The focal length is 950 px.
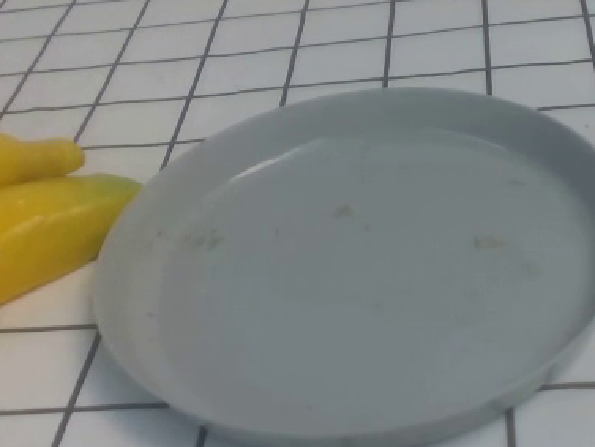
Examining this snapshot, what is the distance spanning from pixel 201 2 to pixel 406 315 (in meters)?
0.28

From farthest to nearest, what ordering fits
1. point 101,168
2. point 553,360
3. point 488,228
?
point 101,168 > point 488,228 > point 553,360

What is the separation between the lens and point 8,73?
1.638 ft

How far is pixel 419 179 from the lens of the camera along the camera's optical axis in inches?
14.75

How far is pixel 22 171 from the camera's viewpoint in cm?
39.2

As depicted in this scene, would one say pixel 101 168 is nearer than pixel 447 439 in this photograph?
No

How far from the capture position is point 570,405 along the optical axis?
279 millimetres

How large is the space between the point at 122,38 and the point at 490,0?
191 mm

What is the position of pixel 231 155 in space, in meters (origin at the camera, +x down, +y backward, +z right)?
(-0.028, -0.395, -0.027)

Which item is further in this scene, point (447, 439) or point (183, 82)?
point (183, 82)

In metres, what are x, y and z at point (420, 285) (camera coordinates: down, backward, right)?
(0.021, -0.328, 0.043)

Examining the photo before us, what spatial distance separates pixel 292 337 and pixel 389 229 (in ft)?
0.20

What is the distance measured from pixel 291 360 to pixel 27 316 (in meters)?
0.11

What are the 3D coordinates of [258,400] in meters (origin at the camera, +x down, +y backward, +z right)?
(0.056, -0.298, -0.013)

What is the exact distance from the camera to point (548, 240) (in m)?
0.33

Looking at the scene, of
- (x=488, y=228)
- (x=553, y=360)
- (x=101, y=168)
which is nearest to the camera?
(x=553, y=360)

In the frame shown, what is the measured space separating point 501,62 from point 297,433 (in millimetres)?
236

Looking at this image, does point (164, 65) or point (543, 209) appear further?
point (164, 65)

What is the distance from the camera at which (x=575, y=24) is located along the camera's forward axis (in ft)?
1.49

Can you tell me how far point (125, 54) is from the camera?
49.9 cm

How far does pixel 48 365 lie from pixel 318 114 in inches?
5.96

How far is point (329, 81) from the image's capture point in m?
0.45

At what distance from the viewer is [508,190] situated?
0.36m
